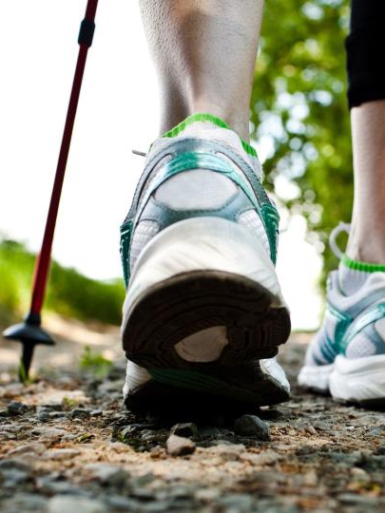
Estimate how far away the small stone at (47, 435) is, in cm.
59.2
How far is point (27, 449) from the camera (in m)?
0.547
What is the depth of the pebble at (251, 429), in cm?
60.0
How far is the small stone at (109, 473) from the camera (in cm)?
50.0
